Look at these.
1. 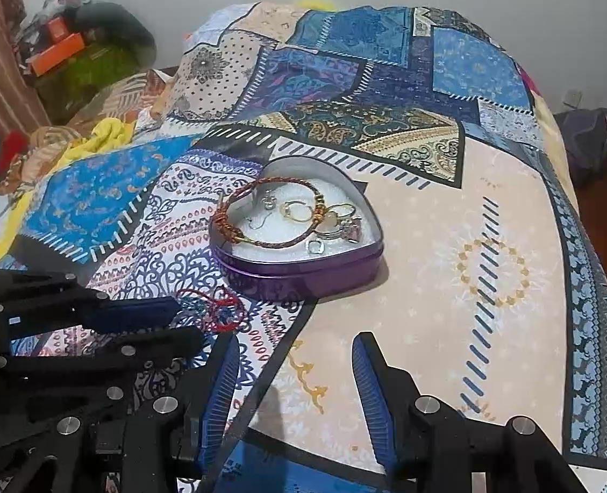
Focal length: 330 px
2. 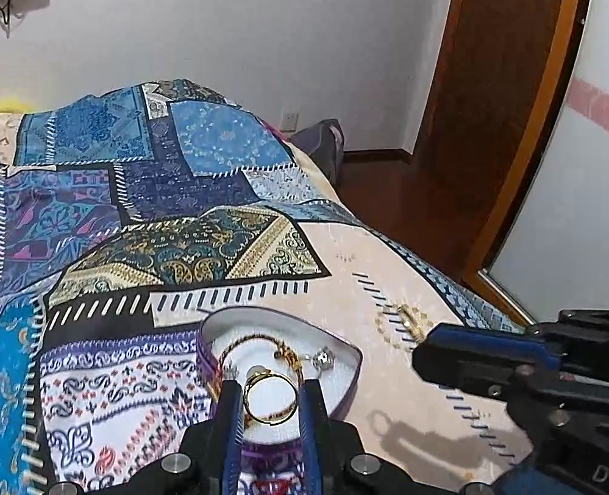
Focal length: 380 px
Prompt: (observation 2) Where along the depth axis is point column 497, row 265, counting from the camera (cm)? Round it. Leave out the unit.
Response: 121

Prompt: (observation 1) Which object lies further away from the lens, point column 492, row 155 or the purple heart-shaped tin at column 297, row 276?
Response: point column 492, row 155

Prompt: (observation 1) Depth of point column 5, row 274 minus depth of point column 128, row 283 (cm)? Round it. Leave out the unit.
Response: -7

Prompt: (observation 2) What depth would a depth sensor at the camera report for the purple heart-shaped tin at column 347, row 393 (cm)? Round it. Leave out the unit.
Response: 20

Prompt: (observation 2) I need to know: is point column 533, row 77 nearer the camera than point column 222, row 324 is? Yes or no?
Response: no

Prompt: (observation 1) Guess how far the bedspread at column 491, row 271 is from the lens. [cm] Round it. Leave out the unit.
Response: 19

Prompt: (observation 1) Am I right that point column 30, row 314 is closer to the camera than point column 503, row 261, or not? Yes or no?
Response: yes

